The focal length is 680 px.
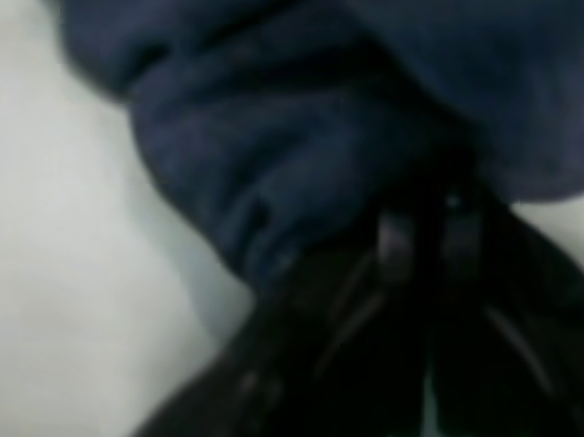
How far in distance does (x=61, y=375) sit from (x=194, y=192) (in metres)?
0.034

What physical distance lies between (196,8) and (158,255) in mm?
37

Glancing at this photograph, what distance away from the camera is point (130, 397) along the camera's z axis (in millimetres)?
106

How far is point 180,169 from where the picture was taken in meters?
0.102

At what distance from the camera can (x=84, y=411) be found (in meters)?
0.107

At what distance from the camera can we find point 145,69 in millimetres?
108

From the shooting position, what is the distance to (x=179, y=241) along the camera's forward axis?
0.107 meters

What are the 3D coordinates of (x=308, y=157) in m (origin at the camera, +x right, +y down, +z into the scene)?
(0.003, -0.009, 0.099)

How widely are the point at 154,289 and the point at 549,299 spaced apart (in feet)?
0.192

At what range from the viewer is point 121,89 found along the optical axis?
4.26 inches

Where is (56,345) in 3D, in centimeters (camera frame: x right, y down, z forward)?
(-3.3, 1.9, 10.8)

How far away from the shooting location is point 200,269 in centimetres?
10.6

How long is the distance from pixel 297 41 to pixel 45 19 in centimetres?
3.8

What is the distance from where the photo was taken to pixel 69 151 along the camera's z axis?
110 millimetres

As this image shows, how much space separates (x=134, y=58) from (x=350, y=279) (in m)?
0.048

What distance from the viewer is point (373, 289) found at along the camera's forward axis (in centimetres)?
8.5

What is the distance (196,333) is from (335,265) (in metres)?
0.027

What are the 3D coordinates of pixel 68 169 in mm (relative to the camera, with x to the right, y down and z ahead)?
(-32, -7, 110)
